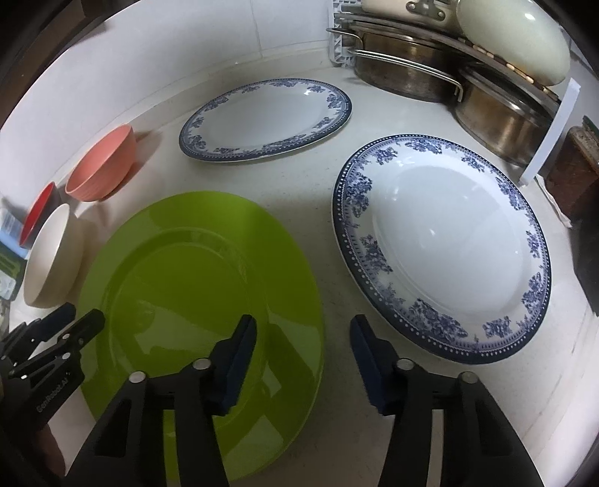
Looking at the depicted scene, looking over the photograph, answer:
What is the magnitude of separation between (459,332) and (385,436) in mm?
76

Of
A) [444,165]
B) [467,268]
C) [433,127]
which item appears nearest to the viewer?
[467,268]

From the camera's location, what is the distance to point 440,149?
0.606 feet

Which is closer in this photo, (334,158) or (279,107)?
(334,158)

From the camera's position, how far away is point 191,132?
9.14 inches

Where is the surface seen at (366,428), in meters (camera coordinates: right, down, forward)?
(0.036, 0.098, 0.101)

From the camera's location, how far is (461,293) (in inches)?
5.16

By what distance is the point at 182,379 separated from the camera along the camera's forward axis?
6.4cm

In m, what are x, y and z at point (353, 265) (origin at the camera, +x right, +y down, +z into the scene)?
(0.030, 0.004, 0.134)

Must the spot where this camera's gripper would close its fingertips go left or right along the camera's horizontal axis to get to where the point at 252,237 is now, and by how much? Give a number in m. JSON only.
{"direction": "left", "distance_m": 0.033}

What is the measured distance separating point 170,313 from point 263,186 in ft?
0.410

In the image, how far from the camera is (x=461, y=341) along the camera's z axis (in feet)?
0.355

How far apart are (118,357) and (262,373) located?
12.1cm

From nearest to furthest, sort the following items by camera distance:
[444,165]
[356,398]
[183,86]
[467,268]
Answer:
[356,398]
[467,268]
[444,165]
[183,86]

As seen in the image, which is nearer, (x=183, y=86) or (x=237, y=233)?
(x=237, y=233)

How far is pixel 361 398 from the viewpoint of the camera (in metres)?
0.111

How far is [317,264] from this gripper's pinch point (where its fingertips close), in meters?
0.040

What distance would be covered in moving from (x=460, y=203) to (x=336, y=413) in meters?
0.189

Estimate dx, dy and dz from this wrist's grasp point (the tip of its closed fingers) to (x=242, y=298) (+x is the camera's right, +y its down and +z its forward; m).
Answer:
(-0.039, -0.011, 0.010)

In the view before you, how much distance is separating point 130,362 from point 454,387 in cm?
19.4

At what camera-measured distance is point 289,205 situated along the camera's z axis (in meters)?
0.175

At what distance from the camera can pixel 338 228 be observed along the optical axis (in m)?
0.146

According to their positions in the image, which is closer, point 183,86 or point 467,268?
point 467,268

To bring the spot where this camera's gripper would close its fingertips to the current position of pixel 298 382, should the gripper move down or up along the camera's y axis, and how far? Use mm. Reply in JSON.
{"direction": "down", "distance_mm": 26}

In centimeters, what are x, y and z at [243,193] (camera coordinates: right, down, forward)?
(-5.0, -5.4, 18.5)

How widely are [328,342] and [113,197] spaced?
0.300 m

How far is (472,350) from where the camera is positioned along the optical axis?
103 mm
